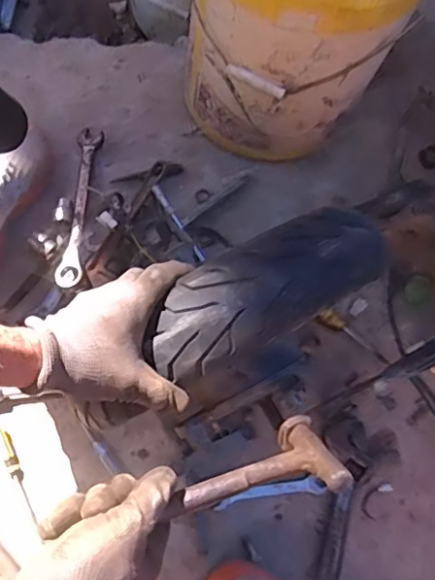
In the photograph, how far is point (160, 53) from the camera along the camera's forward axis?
965 millimetres

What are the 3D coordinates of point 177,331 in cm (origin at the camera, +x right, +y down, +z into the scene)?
(-3.5, 3.4, 47.3)

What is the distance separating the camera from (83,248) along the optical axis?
32.82 inches

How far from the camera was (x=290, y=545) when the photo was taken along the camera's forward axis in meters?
0.752

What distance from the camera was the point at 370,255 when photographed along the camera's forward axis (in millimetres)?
540

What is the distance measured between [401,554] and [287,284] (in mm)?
482

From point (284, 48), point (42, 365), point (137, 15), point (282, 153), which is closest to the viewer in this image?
point (42, 365)

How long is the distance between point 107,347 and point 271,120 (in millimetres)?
490

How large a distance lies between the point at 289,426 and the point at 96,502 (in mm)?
178

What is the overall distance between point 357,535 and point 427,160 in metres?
0.559

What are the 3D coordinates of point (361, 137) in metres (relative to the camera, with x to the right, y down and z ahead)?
(0.217, -0.236, 0.967)

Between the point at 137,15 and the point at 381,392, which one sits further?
the point at 137,15

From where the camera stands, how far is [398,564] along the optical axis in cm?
77.6

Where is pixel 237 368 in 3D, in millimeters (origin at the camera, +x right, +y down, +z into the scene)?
(17, 78, 588)

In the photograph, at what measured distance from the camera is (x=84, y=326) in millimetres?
443

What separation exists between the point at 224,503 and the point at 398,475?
23.1 cm

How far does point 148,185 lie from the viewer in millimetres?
868

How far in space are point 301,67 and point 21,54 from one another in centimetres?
48.7

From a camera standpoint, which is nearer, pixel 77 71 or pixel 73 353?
pixel 73 353

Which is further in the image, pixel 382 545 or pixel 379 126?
pixel 379 126

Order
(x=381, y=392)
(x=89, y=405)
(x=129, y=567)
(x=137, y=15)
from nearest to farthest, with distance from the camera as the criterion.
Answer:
(x=129, y=567), (x=89, y=405), (x=381, y=392), (x=137, y=15)

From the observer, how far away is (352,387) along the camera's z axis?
0.808 m

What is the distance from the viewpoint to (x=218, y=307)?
47.2 cm
